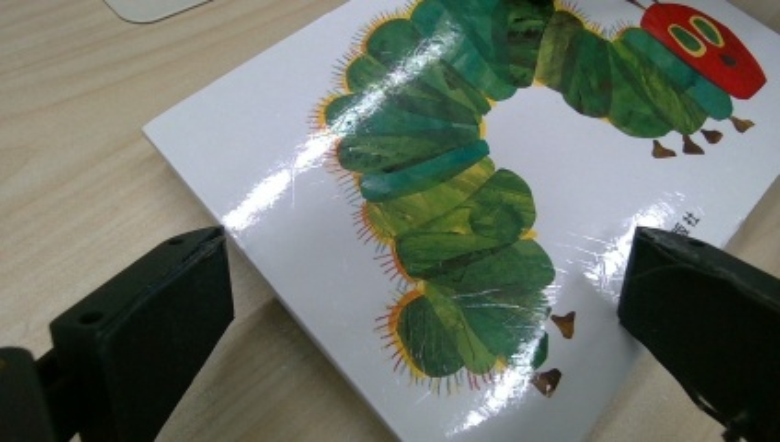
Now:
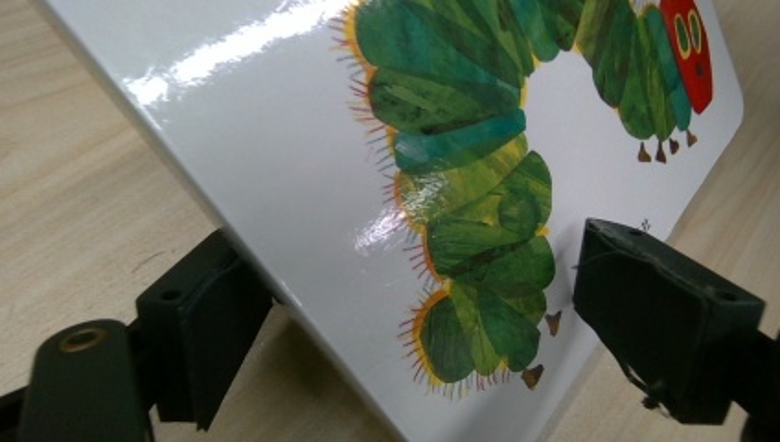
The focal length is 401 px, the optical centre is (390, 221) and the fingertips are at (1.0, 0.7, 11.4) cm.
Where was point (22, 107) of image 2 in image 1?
[44, 113]
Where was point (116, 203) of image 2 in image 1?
[136, 212]
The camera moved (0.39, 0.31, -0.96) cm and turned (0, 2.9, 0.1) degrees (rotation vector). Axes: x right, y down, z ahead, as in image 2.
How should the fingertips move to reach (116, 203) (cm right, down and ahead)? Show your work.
Same point in image 1: (136, 212)
Lens distortion: small
Without the rotation = (136, 212) rotated by (0, -2.9, -0.1) degrees = (107, 212)
Shift in x = 107 - 116 = -9 px, too small to triangulate
Depth ≈ 12.0 cm
Right of the camera = (x - centre x) · depth / focal length = (116 - 390) · 12.0 / 401 = -8.2 cm
Down from the camera = (y - centre y) · depth / focal length = (203 - 221) · 12.0 / 401 = -0.5 cm
Offset = (right, down, depth) - fingertips = (-8.2, -0.5, 12.0) - (1.0, 0.7, 11.4) = (-9.2, -1.2, 0.6) cm
If I closed now, would that point be between the fingertips? no
